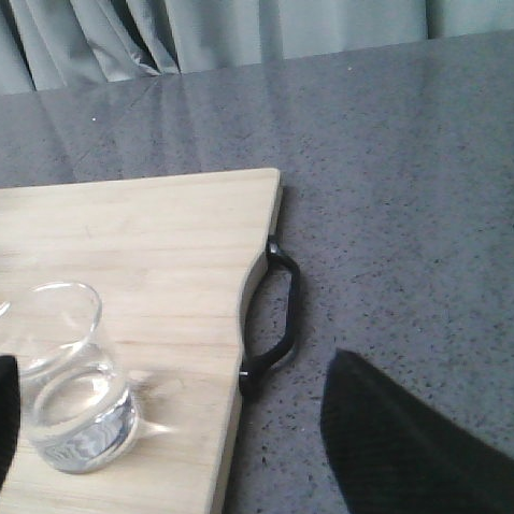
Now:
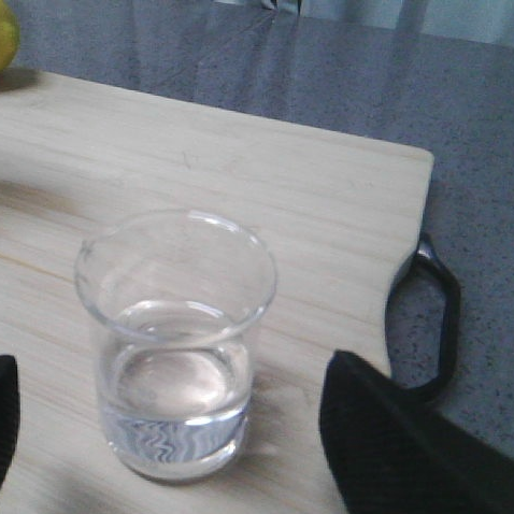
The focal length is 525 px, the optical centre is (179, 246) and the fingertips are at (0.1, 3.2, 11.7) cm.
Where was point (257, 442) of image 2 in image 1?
[149, 425]
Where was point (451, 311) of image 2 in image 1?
[292, 290]
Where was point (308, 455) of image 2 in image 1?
[183, 423]
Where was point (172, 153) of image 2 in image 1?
[77, 229]
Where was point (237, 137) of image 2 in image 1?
[127, 200]
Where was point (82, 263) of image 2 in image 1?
out of view
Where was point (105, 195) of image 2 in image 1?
[27, 280]
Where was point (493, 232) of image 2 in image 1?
[335, 216]
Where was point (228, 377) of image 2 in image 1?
[108, 382]
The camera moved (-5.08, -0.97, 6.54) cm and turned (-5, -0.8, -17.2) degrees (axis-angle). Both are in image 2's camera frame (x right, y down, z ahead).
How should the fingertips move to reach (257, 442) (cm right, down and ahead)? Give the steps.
Same point in image 1: (149, 425)
Lens distortion: small
Corrected for the turn = (149, 425) rotated by (5, 0.8, 17.2) degrees = (113, 360)
Disparity in x = 113 − 257 = -144 px
Pixels from centre = 113 − 179 = -66 px
Depth = (focal length × move right − pixels from centre × move ahead) / disparity = (525 × (-5.08) − (-66) × 6.54) / (-144) = (-2667 − (-431.64)) / (-144) = -2235.36 / (-144) = 15.5 cm
Right of the camera = (x − centre x) × depth / focal length = (257 − 179) × 15.5 / 525 = 2.3 cm
Down from the camera = (y − centre y) × depth / focal length = (442 − 246) × 15.5 / 525 = 5.8 cm
From the fingertips = (right, down, depth) − fingertips = (2.3, 5.8, 15.5) − (0.1, 3.2, 11.7) = (2.2, 2.6, 3.8) cm
Is that point where the fingertips would close? no
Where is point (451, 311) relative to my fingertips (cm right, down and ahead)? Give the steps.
Same point in image 1: (292, 290)
Lens distortion: small
Corrected for the turn = (292, 290) rotated by (5, 0.8, 17.2) degrees = (288, 277)
Disparity in x = 288 − 451 = -163 px
Pixels from centre = 288 − 179 = 109 px
Depth = (focal length × move right − pixels from centre × move ahead) / disparity = (525 × (-5.08) − 109 × 6.54) / (-163) = (-2667 − 712.86) / (-163) = -3379.86 / (-163) = 20.7 cm
Right of the camera = (x − centre x) × depth / focal length = (451 − 179) × 20.7 / 525 = 10.7 cm
Down from the camera = (y − centre y) × depth / focal length = (311 − 246) × 20.7 / 525 = 2.6 cm
From the fingertips = (right, down, depth) − fingertips = (10.7, 2.6, 20.7) − (0.1, 3.2, 11.7) = (10.6, -0.6, 9.0) cm
Is that point where the fingertips would close? no
